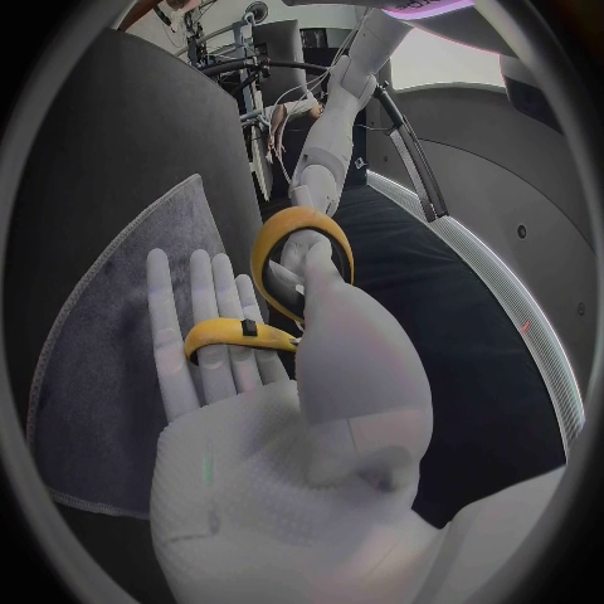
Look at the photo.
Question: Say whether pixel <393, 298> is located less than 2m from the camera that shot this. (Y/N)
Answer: Y

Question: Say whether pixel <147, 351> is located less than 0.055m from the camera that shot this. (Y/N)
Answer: N

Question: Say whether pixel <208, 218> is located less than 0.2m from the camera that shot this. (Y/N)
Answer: N

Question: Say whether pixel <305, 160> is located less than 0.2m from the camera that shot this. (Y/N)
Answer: N

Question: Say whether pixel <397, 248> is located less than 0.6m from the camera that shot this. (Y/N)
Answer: N

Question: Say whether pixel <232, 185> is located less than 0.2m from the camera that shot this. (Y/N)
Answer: N

